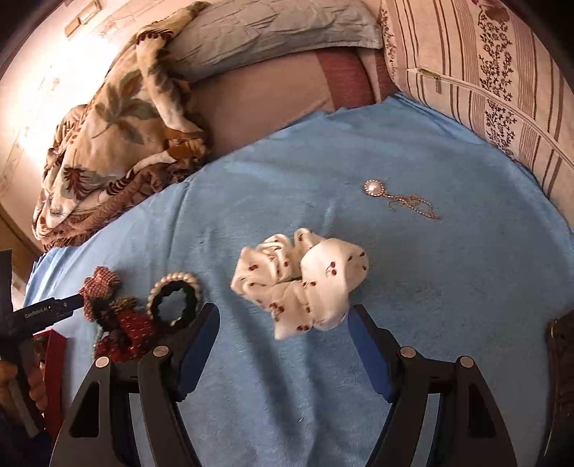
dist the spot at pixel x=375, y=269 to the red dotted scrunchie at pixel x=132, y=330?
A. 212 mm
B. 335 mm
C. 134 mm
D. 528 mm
A. 212 mm

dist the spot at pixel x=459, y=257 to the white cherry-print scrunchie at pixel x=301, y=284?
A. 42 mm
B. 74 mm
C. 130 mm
C. 130 mm

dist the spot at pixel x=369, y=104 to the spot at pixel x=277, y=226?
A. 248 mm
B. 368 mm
B. 368 mm

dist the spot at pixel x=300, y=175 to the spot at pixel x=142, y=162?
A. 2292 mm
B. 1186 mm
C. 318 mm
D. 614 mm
C. 318 mm

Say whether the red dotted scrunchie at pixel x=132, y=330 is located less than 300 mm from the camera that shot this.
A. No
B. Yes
B. Yes

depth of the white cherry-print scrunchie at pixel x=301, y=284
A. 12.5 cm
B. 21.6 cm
A. 12.5 cm

